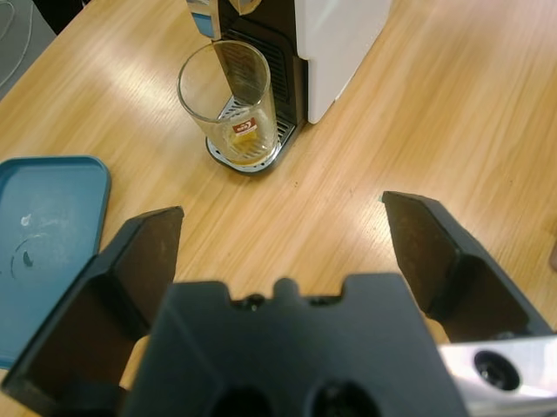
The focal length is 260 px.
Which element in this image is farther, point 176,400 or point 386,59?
point 386,59

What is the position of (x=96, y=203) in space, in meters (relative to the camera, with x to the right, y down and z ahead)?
(-0.218, -0.025, 0.298)

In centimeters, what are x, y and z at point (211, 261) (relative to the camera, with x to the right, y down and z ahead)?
(-7.7, 3.8, 27.4)

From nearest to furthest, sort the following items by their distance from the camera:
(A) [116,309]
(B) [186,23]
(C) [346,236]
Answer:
(A) [116,309], (C) [346,236], (B) [186,23]

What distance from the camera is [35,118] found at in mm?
336

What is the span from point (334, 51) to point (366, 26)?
0.074 metres

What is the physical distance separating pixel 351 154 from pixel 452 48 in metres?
0.190

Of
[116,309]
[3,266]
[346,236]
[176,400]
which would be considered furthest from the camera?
[3,266]

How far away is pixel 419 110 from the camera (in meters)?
0.294

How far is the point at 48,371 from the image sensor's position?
0.178 ft

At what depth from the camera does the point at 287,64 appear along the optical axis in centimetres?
20.1

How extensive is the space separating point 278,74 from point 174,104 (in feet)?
0.560

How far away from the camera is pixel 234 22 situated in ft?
0.595

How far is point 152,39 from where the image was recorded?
1.150 ft

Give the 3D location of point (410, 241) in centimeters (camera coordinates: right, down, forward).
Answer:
(4.8, 0.6, 9.8)

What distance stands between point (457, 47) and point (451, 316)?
0.370 m

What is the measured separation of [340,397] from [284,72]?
0.750ft

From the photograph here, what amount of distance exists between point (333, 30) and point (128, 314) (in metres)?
0.233

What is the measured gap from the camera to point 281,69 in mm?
209

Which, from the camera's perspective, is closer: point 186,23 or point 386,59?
point 386,59

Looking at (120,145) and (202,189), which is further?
(120,145)

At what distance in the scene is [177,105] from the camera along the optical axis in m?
0.323

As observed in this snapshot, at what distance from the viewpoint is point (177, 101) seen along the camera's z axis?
324 mm
